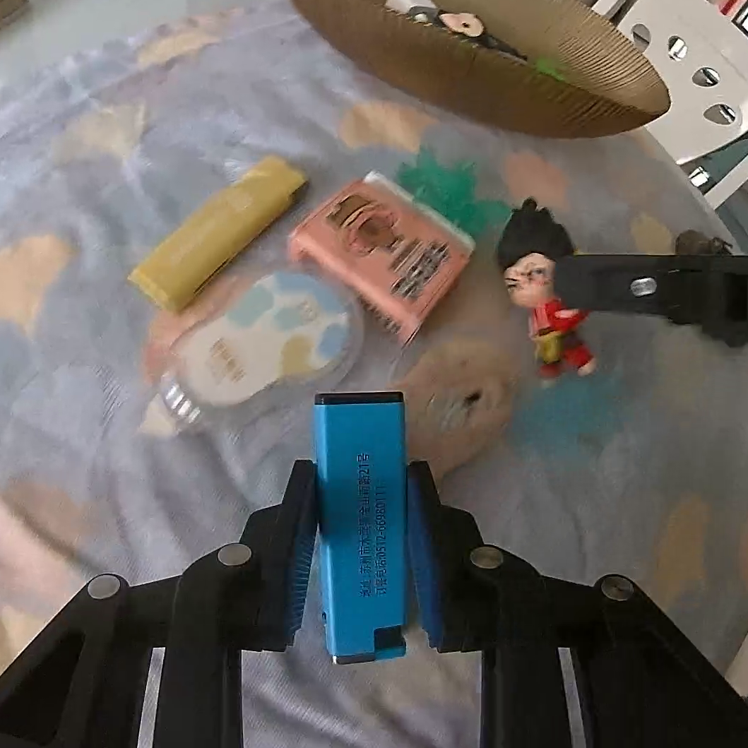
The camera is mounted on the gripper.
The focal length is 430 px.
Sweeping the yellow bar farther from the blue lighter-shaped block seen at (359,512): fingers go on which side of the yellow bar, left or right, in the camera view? Right
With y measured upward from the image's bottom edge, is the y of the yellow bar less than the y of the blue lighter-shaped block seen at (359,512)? No
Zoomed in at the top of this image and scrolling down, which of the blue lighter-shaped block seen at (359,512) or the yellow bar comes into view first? The yellow bar
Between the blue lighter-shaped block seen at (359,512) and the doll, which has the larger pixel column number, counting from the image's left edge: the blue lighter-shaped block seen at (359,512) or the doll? The doll
